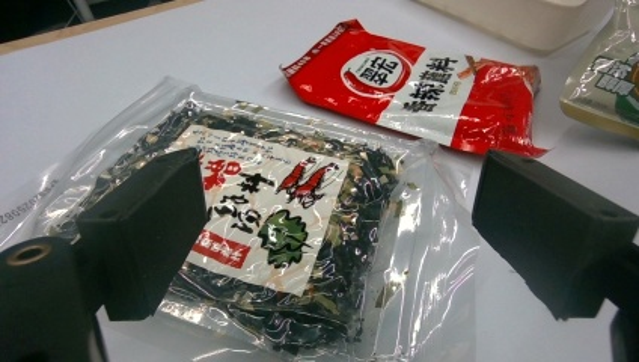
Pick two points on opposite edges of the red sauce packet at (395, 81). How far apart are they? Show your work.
Actual span ≈ 20.6 cm
Opposite edges: (302, 57), (531, 117)
Span in pixels = √((531 - 302)² + (117 - 57)²) = 237 px
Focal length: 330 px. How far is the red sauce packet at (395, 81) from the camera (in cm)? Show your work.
Depth = focal length × actual span / span in pixels = 330 × 20.6 / 237 = 28.7 cm
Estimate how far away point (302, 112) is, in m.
0.275
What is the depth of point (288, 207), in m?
0.192
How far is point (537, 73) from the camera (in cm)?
29.2
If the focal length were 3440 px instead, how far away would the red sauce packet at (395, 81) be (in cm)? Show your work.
Depth = focal length × actual span / span in pixels = 3440 × 20.6 / 237 = 299.0 cm
